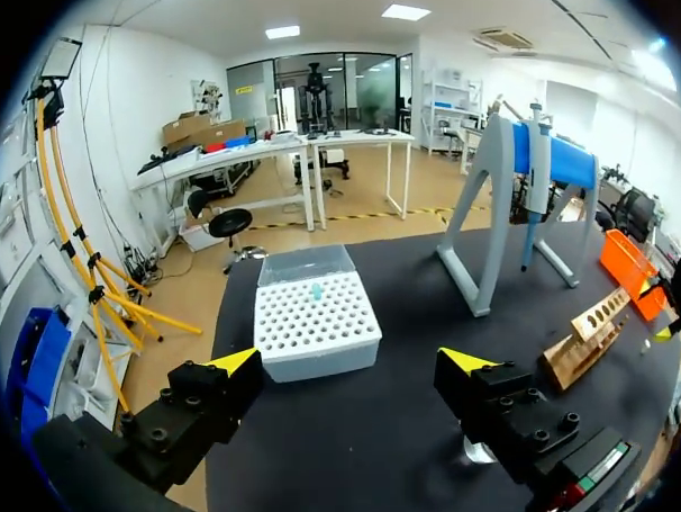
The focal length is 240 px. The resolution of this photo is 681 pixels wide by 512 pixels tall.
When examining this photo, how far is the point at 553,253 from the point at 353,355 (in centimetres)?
51.4

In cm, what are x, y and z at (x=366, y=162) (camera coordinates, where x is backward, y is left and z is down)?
(-352.9, -40.5, -146.4)

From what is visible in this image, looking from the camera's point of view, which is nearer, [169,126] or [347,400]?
[347,400]

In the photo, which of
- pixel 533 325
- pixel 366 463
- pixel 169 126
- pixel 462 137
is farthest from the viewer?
pixel 462 137

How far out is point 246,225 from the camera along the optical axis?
4.776 ft

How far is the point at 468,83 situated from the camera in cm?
329.8

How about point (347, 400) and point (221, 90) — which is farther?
point (221, 90)

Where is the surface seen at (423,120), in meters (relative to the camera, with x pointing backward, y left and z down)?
(-3.999, -1.610, -2.701)

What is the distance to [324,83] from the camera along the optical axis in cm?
238.7

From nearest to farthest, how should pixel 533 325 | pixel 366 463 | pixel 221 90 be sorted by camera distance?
pixel 366 463 < pixel 533 325 < pixel 221 90

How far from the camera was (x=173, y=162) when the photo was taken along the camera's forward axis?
1391 mm

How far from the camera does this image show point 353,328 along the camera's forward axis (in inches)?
9.29

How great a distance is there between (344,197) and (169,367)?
7.238ft

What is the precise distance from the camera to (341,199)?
2444 millimetres

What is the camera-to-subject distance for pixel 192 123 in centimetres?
221.0

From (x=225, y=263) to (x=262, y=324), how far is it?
5.359 ft

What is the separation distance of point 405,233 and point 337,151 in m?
1.693

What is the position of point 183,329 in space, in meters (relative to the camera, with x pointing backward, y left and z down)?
(-1.109, 0.903, 0.407)

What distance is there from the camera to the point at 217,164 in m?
1.448

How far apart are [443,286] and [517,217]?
2.409m

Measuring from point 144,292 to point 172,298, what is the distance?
312mm

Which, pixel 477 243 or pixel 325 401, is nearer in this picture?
pixel 325 401

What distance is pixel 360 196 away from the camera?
8.197 feet
